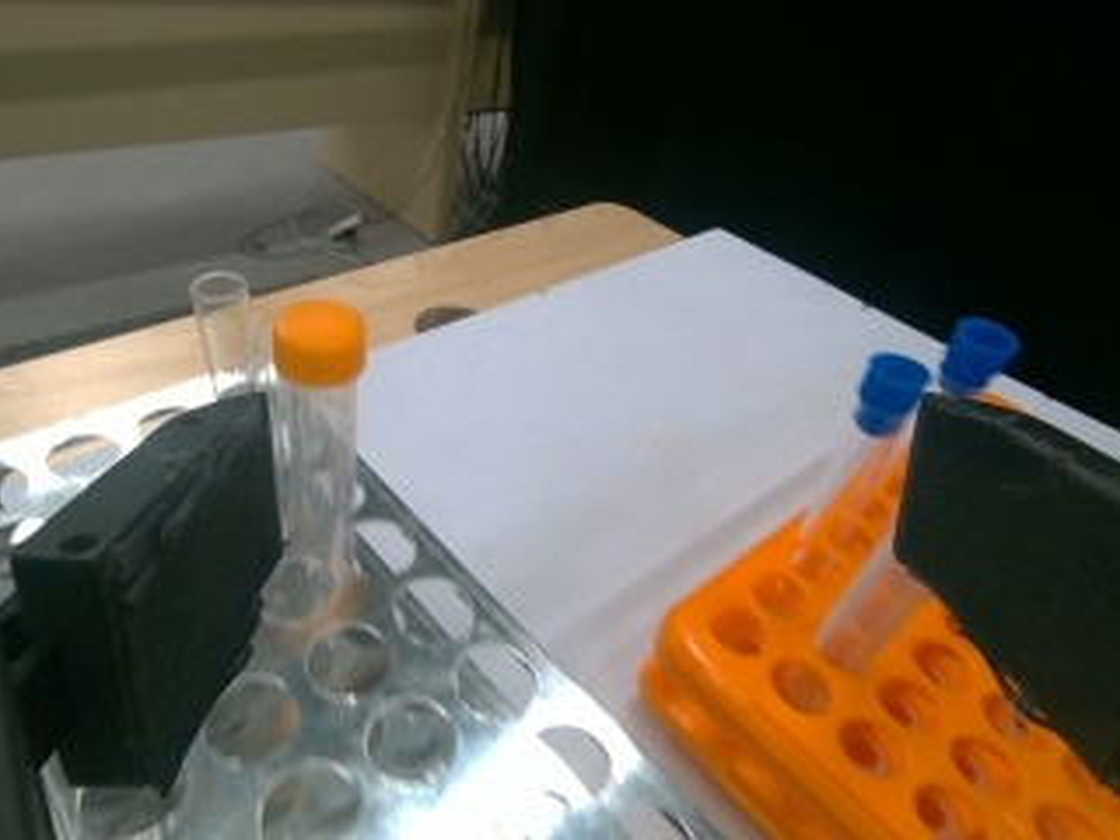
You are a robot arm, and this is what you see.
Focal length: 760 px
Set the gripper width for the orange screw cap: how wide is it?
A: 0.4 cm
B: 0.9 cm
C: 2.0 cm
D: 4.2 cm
C: 2.0 cm
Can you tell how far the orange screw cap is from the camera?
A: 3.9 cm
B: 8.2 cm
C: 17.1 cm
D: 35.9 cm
C: 17.1 cm
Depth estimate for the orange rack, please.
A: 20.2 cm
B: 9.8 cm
A: 20.2 cm
